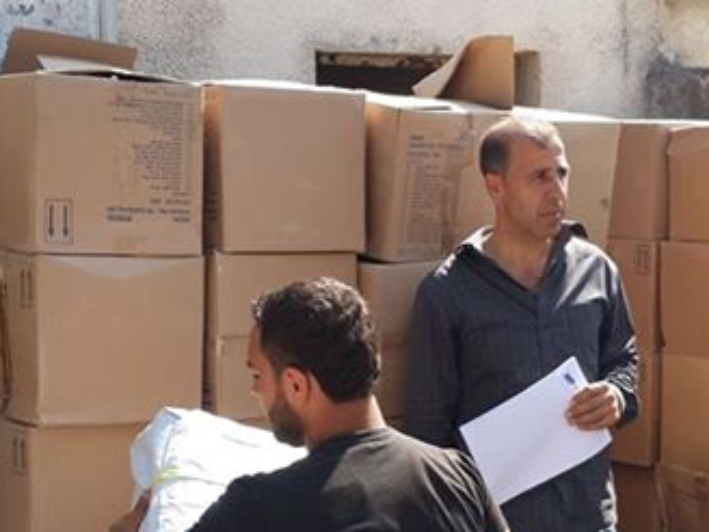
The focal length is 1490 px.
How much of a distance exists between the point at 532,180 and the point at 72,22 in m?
2.04

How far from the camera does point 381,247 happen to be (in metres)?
3.40

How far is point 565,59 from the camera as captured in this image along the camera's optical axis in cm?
603

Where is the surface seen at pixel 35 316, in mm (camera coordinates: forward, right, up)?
(2977, -625, -102)

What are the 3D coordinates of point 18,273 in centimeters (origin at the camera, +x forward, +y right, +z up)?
(304, -67, -2)

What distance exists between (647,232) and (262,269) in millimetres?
1439

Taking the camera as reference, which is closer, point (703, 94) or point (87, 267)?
point (87, 267)

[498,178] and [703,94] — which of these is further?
[703,94]

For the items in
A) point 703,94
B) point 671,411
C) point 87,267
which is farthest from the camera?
point 703,94

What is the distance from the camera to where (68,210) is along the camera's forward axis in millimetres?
2994

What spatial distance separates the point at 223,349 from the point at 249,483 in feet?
3.97

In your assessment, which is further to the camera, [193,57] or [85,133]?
[193,57]

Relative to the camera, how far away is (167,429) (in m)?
2.46

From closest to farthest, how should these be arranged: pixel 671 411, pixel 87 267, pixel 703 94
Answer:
pixel 87 267, pixel 671 411, pixel 703 94

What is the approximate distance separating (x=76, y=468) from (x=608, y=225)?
5.74 feet

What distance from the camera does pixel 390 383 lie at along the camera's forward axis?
3377 millimetres

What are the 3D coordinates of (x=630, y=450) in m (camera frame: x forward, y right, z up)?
(4.26, 0.80, -0.54)

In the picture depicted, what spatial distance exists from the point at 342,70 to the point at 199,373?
268cm

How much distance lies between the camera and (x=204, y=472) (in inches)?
91.9

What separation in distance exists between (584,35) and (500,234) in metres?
3.09

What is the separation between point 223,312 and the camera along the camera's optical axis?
10.4 ft

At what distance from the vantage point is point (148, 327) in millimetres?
3085

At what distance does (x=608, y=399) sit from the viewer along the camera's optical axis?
3.13 metres
